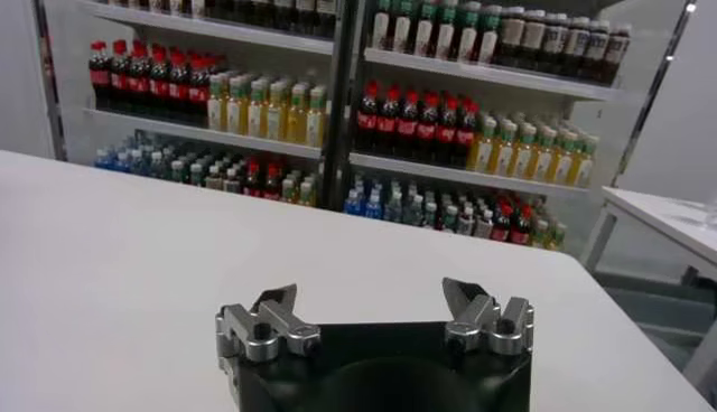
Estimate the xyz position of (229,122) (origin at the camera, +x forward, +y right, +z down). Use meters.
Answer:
(1.356, -0.489, -0.321)

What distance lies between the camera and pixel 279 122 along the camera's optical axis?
1.348m

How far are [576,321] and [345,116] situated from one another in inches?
37.19

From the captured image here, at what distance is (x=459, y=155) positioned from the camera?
136.6 centimetres

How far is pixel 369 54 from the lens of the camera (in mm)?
1218

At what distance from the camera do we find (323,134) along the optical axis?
1357 millimetres

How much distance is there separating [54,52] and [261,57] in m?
0.683

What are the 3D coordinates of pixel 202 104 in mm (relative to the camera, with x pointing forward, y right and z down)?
(1346, -584, -385)

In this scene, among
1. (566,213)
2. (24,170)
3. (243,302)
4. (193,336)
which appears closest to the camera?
(193,336)

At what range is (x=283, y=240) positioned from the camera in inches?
21.43

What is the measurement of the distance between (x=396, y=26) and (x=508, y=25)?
0.367 m

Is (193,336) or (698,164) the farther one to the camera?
(698,164)

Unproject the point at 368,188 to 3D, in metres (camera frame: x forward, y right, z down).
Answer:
(1.544, 0.022, -0.090)

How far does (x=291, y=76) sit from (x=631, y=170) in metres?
1.788

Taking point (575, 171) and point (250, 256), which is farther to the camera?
point (575, 171)

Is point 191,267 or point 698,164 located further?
point 698,164

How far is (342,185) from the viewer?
1.345 m

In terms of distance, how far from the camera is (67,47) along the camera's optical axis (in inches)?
49.65

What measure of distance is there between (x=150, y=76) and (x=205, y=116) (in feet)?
0.738

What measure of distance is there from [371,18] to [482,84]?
58.2cm

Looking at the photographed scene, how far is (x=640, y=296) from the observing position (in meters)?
2.279

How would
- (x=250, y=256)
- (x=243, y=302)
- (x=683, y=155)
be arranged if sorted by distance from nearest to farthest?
(x=243, y=302) → (x=250, y=256) → (x=683, y=155)

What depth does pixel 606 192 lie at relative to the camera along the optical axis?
1175mm
